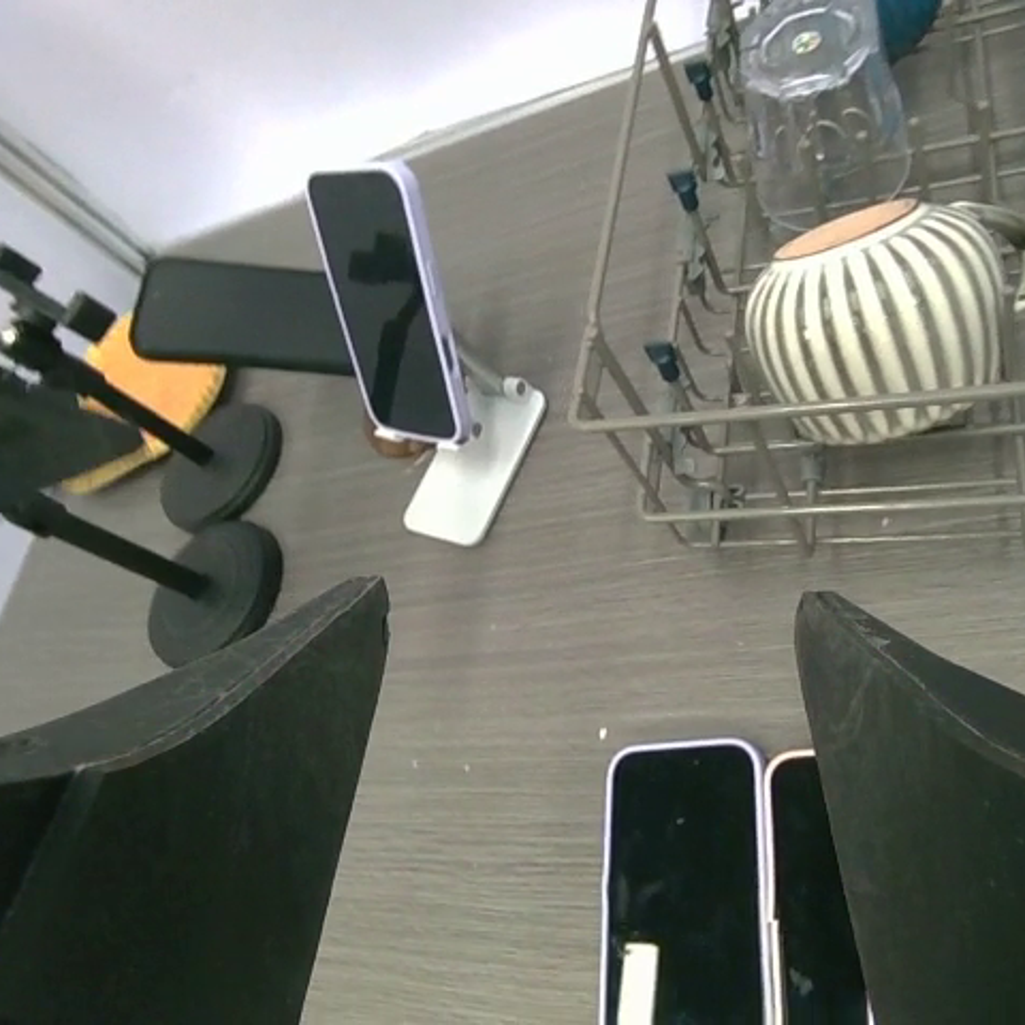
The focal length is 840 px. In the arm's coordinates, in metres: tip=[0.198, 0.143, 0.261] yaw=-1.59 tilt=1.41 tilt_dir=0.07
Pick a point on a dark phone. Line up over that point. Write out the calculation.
Dark phone: pixel (682, 880)
Spot straight below the gripper: (863, 824)
Gap right in the picture: about -0.077 m
Gap up in the picture: about -0.019 m
Picture right, in the arm's axes = (cos(yaw), sin(yaw)) = (cos(-1.59), sin(-1.59)) = (-0.019, -1.000)
Picture up, in the arm's axes = (-sin(yaw), cos(yaw)) = (1.000, -0.019)
Move = gap right * picture right + gap up * picture up = -0.077 * (-0.019, -1.000) + (-0.019) * (1.000, -0.019) = (-0.018, 0.077) m
Target = tip + move = (0.198, 0.143) + (-0.018, 0.077) = (0.180, 0.220) m
Distance to move = sqrt((-0.018)^2 + 0.077^2) = 0.079 m
Lined up before the move (within 0.02 m)? 0.079 >= 0.02, so no
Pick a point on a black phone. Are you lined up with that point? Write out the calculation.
Black phone: pixel (203, 310)
Spot straight below the gripper: (863, 824)
Gap right in the picture: about -0.314 m
Gap up in the picture: about 0.285 m
Picture right, in the arm's axes = (cos(yaw), sin(yaw)) = (cos(-1.59), sin(-1.59)) = (-0.019, -1.000)
Picture up, in the arm's axes = (-sin(yaw), cos(yaw)) = (1.000, -0.019)
Move = gap right * picture right + gap up * picture up = -0.314 * (-0.019, -1.000) + 0.285 * (1.000, -0.019) = (0.291, 0.309) m
Target = tip + move = (0.198, 0.143) + (0.291, 0.309) = (0.489, 0.452) m
Distance to move = sqrt(0.291^2 + 0.309^2) = 0.424 m
Lined up (within 0.02 m)? 0.424 >= 0.02, so no
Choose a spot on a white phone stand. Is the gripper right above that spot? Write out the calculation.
White phone stand: pixel (460, 496)
Spot straight below the gripper: (863, 824)
Gap right in the picture: about -0.214 m
Gap up in the picture: about 0.205 m
Picture right, in the arm's axes = (cos(yaw), sin(yaw)) = (cos(-1.59), sin(-1.59)) = (-0.019, -1.000)
Picture up, in the arm's axes = (-sin(yaw), cos(yaw)) = (1.000, -0.019)
Move = gap right * picture right + gap up * picture up = -0.214 * (-0.019, -1.000) + 0.205 * (1.000, -0.019) = (0.209, 0.210) m
Target = tip + move = (0.198, 0.143) + (0.209, 0.210) = (0.407, 0.353) m
Distance to move = sqrt(0.209^2 + 0.210^2) = 0.296 m
Lined up (within 0.02 m)? 0.296 >= 0.02, so no
